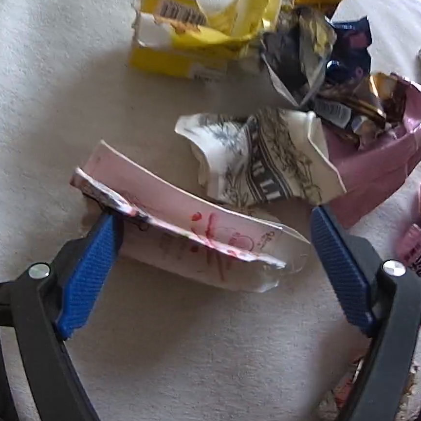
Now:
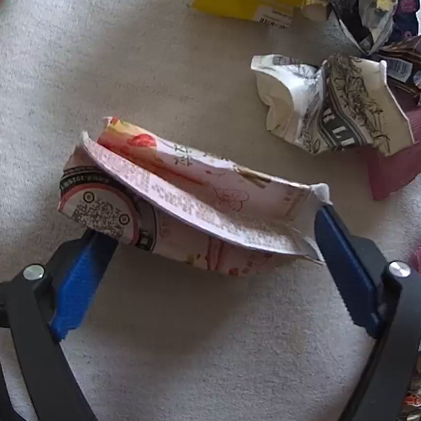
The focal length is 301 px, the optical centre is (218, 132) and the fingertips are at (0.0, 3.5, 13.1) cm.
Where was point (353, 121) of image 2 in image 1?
[282, 174]
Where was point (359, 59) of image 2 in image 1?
[287, 112]
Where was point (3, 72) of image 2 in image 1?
out of view
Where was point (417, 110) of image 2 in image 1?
[357, 155]
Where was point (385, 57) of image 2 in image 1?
[326, 102]
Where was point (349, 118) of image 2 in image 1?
[278, 171]
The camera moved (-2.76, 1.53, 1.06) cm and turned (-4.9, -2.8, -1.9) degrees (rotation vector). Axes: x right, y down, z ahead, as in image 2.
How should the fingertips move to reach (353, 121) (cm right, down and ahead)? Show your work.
Match in image 1: (282, 174)
Lens distortion: too large to triangulate
Depth ≈ 13.6 cm
Right of the camera ≈ 6.6 cm
Down from the camera ≈ -0.5 cm
Offset = (right, down, depth) - fingertips = (6.6, -0.5, 13.6) - (0.0, 3.5, 13.1) = (6.6, -4.0, 0.5) cm
Between the fingers? no
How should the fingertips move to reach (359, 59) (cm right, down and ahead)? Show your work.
Match in image 1: (287, 112)
Lens distortion: too large to triangulate
Depth ≈ 13.6 cm
Right of the camera ≈ 7.1 cm
Down from the camera ≈ -3.6 cm
Offset = (right, down, depth) - fingertips = (7.1, -3.6, 13.6) - (0.0, 3.5, 13.1) = (7.1, -7.1, 0.5) cm
Between the fingers? no
